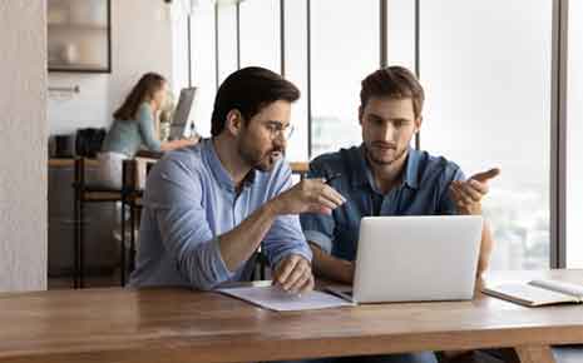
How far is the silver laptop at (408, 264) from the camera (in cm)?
199.4
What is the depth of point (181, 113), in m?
6.141
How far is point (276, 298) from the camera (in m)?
2.023
